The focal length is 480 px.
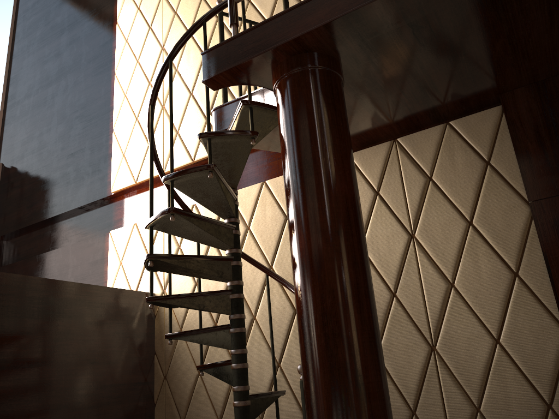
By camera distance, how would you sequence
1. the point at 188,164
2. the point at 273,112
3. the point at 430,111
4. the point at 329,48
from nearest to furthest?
the point at 329,48, the point at 273,112, the point at 430,111, the point at 188,164

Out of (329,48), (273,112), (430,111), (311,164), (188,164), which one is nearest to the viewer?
(311,164)

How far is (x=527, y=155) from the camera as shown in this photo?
240 centimetres

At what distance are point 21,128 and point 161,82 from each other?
3.35 meters

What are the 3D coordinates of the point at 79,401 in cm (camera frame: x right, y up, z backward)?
(-115, -111, -278)

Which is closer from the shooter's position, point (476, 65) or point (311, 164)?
point (311, 164)

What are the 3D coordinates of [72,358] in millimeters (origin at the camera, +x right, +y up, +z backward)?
(-1203, -864, -2812)

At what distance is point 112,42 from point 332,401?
4.15 m

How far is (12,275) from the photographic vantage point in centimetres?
263

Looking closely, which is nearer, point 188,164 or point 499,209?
point 499,209

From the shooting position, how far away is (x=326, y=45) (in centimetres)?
206

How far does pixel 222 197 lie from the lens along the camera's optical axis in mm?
2405

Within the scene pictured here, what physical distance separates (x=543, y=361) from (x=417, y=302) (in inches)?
24.2

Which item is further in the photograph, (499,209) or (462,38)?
(499,209)

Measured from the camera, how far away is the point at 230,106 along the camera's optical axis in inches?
106

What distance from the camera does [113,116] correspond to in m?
4.28

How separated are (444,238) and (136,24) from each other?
3.45 metres

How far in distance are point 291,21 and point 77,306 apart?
2.08m

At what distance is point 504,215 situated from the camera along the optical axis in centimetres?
240

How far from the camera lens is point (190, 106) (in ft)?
12.5

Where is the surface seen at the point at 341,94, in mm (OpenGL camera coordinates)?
(270, 501, -2113)

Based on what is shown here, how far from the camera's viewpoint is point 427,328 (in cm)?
246

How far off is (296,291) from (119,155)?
2752 mm
